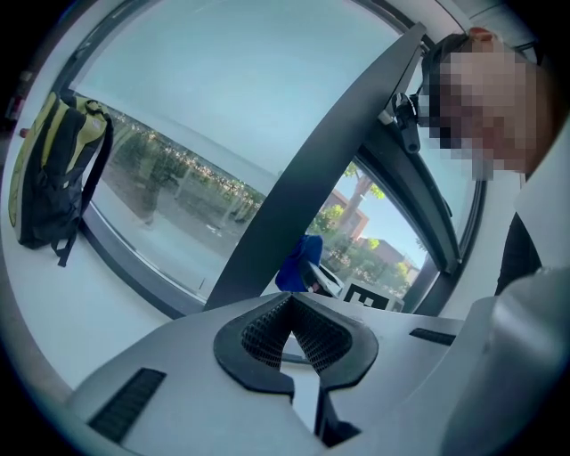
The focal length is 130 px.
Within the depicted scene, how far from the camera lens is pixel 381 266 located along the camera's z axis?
1.555 ft

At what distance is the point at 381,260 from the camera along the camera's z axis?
46.4 centimetres

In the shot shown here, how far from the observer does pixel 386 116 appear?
0.21 meters

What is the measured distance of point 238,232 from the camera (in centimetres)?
33.8

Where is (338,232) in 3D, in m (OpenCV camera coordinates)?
(0.155, 0.017, 0.400)

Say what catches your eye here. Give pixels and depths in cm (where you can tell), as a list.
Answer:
- grey window post (321, 179)
- cloth (302, 264): 25.7 cm

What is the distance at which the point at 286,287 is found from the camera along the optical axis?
0.871ft

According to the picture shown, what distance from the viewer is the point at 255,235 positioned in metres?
0.20

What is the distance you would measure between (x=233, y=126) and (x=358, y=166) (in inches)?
13.24

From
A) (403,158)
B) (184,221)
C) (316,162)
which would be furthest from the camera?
(184,221)

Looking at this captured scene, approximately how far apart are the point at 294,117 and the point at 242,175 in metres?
0.17

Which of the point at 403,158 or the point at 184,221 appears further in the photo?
the point at 184,221

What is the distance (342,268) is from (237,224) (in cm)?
37.3

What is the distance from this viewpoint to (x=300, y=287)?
0.822ft

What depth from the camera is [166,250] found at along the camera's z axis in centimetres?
33.4

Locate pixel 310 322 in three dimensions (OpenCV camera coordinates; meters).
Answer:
(0.015, 0.065, 0.079)

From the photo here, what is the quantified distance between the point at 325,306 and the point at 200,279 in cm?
43.3
